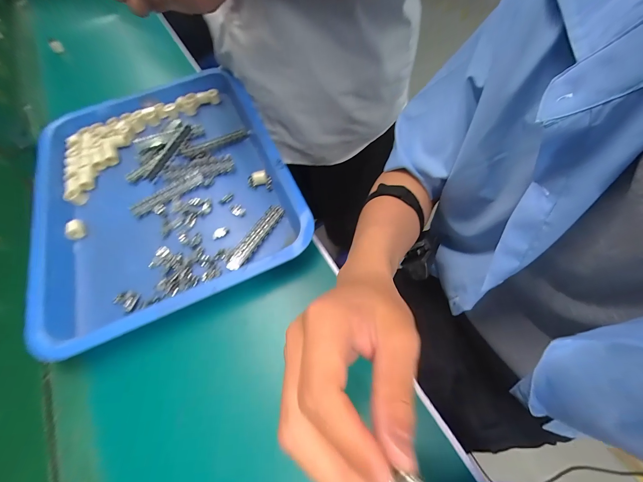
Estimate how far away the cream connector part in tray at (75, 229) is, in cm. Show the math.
Edge pixels: (64, 229), (86, 229)
True size ≈ 3.1 cm
Size in pixels = 86 − 64 = 22 px
Focal length ≈ 270 px
Depth = focal length × true size ÷ size in pixels = 270 × 3.1 ÷ 22 = 38.0 cm
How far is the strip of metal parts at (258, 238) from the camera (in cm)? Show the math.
Edge pixels: (281, 207), (228, 269)
True size ≈ 11.1 cm
Size in pixels = √((281 − 228)² + (269 − 207)²) = 82 px
Depth = focal length × true size ÷ size in pixels = 270 × 11.1 ÷ 82 = 36.5 cm
